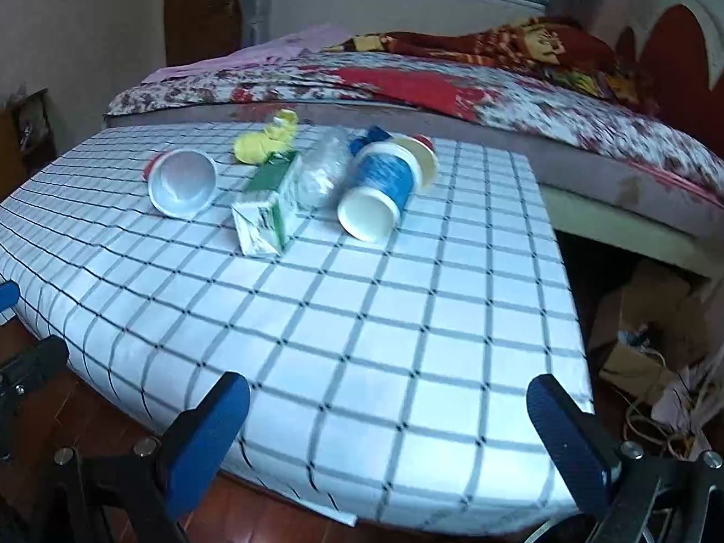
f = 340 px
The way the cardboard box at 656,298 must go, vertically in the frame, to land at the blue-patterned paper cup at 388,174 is up.
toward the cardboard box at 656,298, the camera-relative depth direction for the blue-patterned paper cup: farther
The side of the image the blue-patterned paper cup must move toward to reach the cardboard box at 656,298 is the right.
